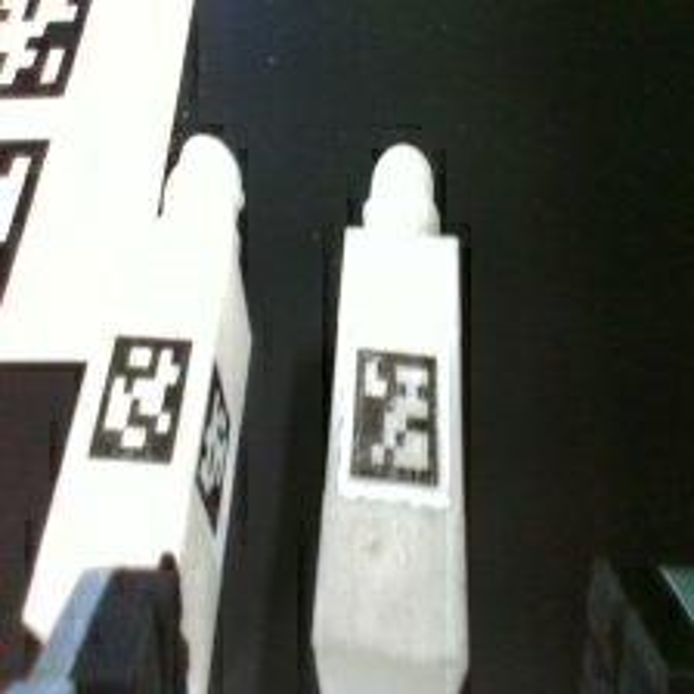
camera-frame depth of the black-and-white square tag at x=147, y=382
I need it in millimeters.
116
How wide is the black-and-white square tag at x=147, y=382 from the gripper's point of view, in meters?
0.018
